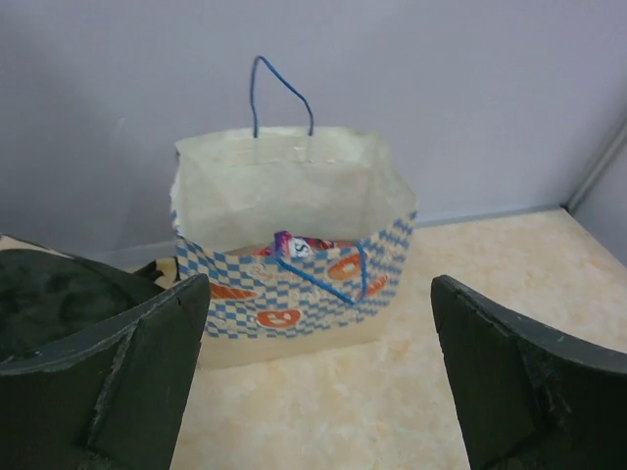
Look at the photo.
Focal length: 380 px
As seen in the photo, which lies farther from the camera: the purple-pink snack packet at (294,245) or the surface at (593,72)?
surface at (593,72)

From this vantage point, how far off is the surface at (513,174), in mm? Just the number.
826

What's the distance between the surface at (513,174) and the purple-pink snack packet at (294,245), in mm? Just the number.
553

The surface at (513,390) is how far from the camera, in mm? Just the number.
86

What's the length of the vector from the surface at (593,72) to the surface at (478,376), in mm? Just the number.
803

